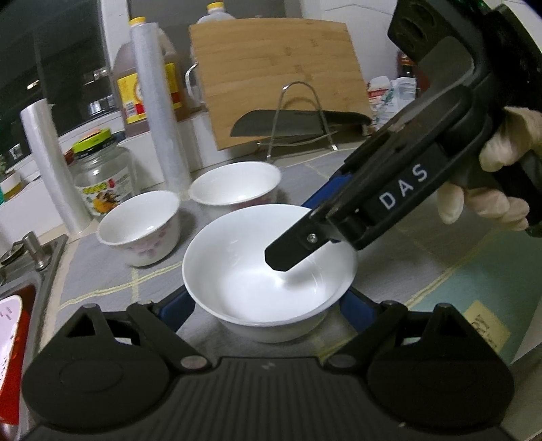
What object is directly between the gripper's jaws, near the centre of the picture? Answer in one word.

Bowl

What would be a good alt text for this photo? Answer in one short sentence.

A black gripper reaches toward white bowls on a grey kitchen counter.

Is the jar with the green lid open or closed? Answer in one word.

Closed

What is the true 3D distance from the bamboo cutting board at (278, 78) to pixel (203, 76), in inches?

5.4 inches

